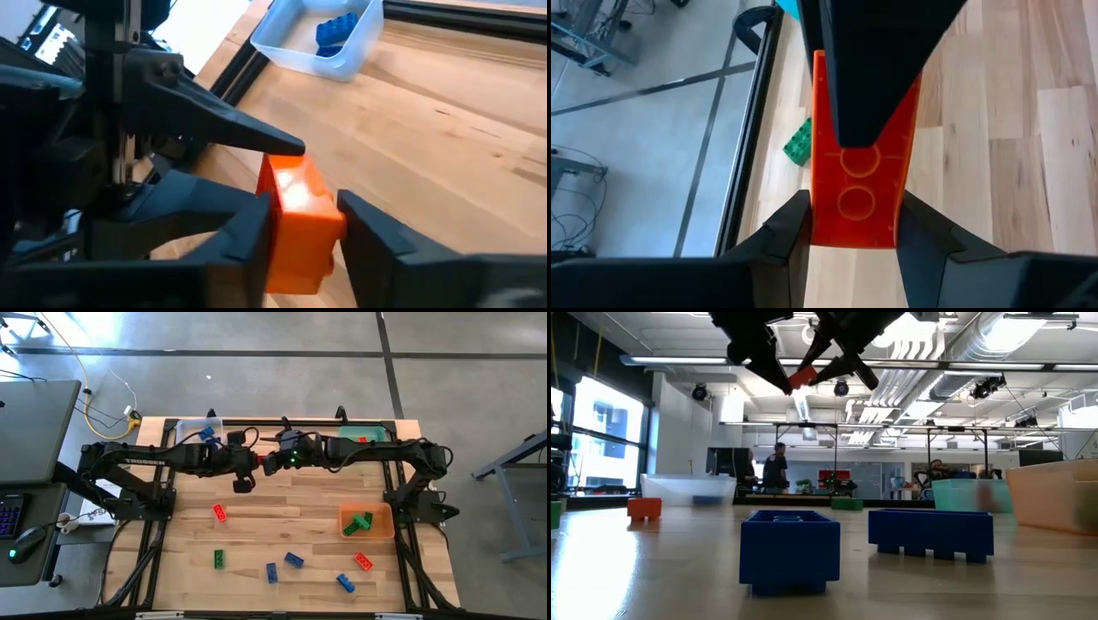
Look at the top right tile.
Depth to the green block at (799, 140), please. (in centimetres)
38.1 cm

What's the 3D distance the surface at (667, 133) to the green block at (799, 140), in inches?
93.4 in

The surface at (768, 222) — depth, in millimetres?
76 mm

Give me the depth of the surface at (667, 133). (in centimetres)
234.8 cm

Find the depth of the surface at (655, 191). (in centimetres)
217.0 cm

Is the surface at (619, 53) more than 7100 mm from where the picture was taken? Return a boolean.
False

